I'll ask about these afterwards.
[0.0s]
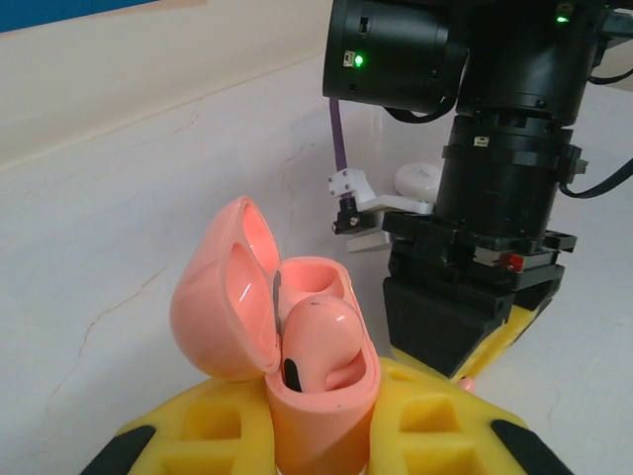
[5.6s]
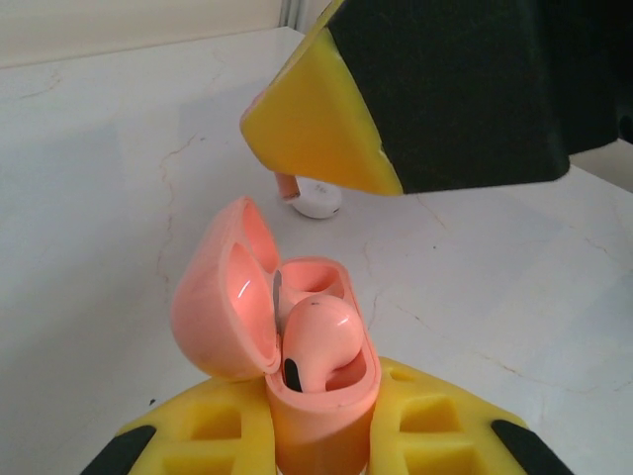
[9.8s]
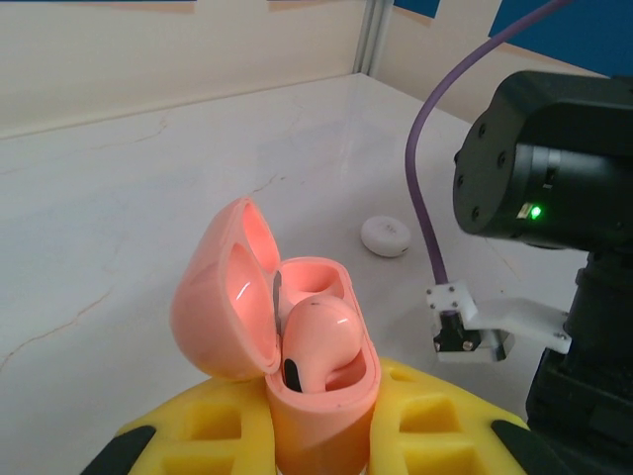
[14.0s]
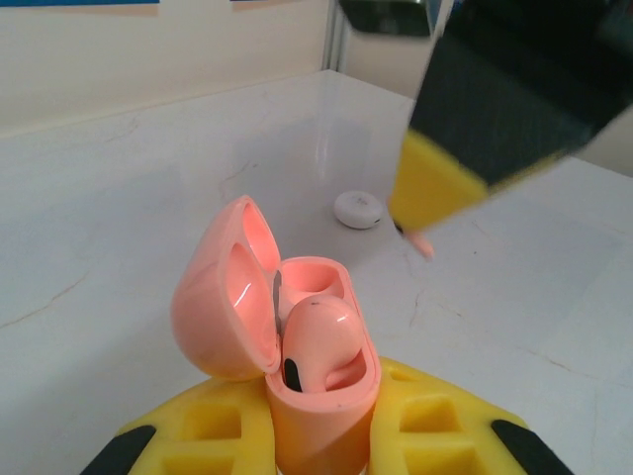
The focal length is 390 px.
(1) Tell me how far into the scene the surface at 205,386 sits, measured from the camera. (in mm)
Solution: 75 mm
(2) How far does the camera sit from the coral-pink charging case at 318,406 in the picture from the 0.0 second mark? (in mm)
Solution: 67 mm
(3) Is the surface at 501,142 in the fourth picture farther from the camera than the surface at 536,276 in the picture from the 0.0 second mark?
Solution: no
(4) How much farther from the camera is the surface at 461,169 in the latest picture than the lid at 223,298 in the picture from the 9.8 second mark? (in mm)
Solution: 70 mm
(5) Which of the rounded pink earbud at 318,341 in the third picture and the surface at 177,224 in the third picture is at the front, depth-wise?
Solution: the rounded pink earbud at 318,341 in the third picture
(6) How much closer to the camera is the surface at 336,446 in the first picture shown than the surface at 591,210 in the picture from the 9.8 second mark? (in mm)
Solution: 80 mm
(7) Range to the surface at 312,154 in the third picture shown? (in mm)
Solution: 514 mm
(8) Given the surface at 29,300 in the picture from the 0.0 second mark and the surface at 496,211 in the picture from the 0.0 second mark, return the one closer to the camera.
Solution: the surface at 496,211 in the picture from the 0.0 second mark
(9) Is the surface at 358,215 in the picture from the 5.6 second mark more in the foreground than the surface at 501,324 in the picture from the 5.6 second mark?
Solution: no
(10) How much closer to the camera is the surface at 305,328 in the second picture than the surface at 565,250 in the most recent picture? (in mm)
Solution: 329 mm
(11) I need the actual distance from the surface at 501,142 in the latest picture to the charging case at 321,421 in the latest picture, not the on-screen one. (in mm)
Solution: 103 mm
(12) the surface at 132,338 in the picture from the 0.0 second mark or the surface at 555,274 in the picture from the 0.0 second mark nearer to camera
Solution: the surface at 555,274 in the picture from the 0.0 second mark
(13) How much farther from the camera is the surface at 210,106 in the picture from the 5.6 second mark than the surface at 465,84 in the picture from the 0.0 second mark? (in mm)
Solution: 278 mm
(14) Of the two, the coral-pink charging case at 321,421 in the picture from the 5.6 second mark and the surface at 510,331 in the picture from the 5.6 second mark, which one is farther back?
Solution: the surface at 510,331 in the picture from the 5.6 second mark
